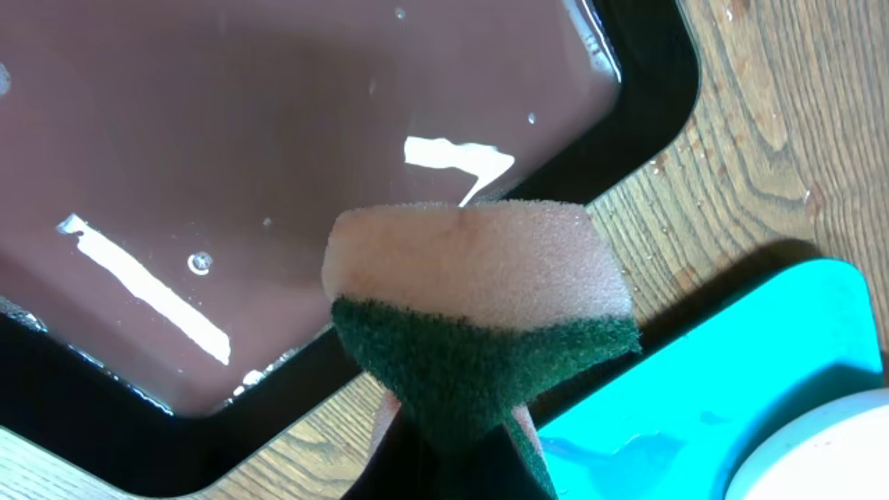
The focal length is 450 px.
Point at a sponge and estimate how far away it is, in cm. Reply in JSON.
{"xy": [477, 290], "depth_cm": 7.4}
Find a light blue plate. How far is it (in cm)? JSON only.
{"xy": [656, 439], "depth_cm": 28.5}
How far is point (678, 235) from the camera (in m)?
0.231
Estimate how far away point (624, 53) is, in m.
0.178
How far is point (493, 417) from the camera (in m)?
0.070
